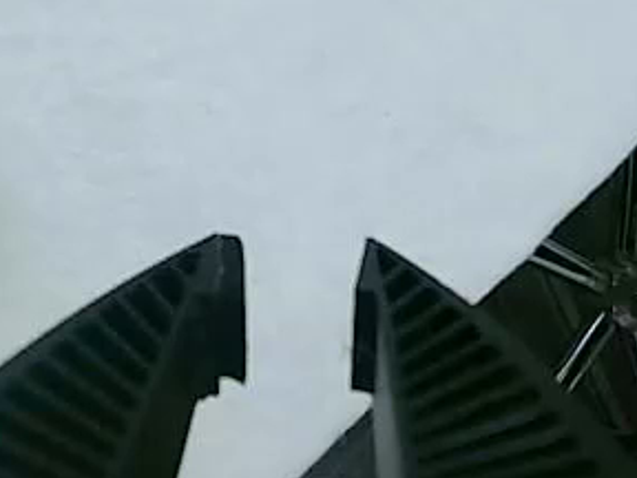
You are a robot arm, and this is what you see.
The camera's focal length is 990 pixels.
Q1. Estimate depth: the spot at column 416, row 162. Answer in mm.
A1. 208 millimetres

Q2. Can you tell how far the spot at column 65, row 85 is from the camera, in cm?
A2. 16.3 centimetres

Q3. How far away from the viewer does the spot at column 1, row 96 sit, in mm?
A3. 158 millimetres

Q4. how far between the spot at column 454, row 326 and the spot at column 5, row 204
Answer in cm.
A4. 8.5 centimetres

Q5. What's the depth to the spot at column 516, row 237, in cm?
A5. 22.6 centimetres

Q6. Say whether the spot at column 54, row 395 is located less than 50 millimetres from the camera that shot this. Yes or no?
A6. No

